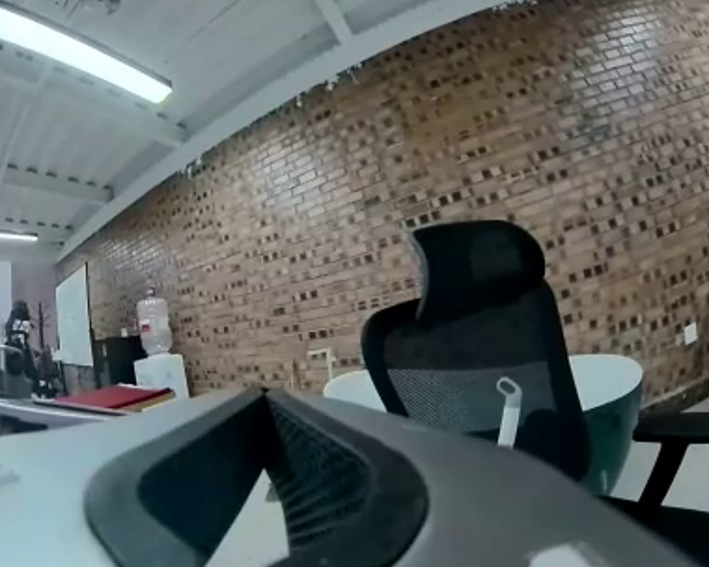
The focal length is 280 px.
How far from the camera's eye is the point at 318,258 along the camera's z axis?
1.639 meters

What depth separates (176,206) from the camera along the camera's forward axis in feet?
6.511

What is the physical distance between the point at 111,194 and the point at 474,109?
365.8 centimetres

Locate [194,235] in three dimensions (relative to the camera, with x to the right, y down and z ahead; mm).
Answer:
(-1236, -366, 1923)

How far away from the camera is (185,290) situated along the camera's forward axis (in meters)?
1.962

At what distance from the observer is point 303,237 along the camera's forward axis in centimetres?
165.9

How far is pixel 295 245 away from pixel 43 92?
200.7 cm

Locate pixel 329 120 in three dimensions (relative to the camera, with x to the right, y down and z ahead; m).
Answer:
(-0.113, -1.012, 1.584)

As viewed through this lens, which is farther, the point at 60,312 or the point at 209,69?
the point at 60,312

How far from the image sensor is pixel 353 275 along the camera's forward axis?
5.186 feet

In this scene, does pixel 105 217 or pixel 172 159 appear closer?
pixel 172 159

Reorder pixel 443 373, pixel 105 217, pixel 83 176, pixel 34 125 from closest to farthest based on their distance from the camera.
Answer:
pixel 443 373
pixel 34 125
pixel 83 176
pixel 105 217

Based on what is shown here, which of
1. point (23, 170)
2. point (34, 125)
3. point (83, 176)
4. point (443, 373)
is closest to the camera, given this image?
point (443, 373)

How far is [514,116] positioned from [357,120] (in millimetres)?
864

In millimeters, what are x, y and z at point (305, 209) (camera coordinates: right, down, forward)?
(-289, -449, 1652)

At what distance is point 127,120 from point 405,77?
6.588 ft

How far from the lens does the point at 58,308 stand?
1.860 m

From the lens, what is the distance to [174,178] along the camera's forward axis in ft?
6.544

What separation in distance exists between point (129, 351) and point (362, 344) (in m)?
2.403

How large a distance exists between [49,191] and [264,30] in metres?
2.741

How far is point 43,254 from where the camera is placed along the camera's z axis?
2.490 m

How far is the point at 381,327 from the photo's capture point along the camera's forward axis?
1.527ft

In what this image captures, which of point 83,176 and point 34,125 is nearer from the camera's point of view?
point 34,125
